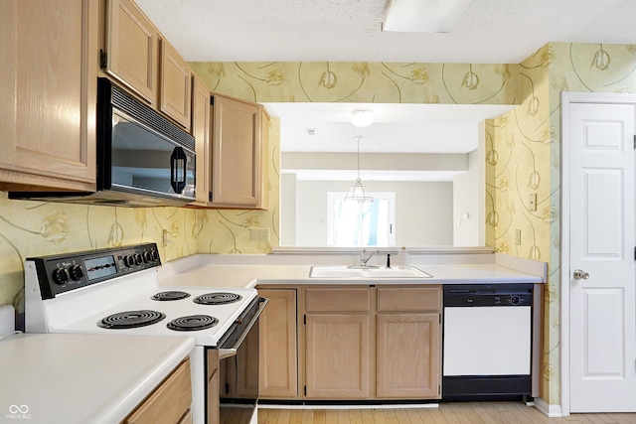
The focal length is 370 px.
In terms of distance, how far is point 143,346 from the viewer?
3.70ft

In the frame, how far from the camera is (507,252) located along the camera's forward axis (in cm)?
285

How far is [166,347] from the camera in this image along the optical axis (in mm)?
1117

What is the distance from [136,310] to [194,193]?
620mm

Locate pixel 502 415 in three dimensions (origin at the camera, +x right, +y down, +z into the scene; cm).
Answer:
(114, 126, 231)

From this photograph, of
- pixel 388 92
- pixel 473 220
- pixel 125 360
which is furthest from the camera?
pixel 473 220

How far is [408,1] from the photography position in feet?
6.00

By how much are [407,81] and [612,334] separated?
211cm

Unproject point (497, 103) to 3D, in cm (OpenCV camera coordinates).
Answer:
(130, -79, 270)

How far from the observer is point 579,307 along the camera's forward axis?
2316mm

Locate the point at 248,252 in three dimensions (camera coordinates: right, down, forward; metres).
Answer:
(-0.55, 0.32, 2.94)

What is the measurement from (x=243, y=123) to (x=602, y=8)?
7.06ft

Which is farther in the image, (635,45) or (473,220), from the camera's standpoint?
(473,220)

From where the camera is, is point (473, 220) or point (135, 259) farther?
point (473, 220)

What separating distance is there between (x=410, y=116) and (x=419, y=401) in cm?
208

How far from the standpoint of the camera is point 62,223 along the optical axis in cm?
150

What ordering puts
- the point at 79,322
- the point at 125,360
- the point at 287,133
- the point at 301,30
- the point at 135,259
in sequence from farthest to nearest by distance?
the point at 287,133 > the point at 301,30 > the point at 135,259 > the point at 79,322 > the point at 125,360

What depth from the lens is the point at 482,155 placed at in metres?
3.12

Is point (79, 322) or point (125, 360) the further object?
point (79, 322)

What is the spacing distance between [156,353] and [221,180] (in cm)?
147

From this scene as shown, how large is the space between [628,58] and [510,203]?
3.76 ft

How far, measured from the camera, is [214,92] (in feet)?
7.66

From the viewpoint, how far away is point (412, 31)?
2.12 m
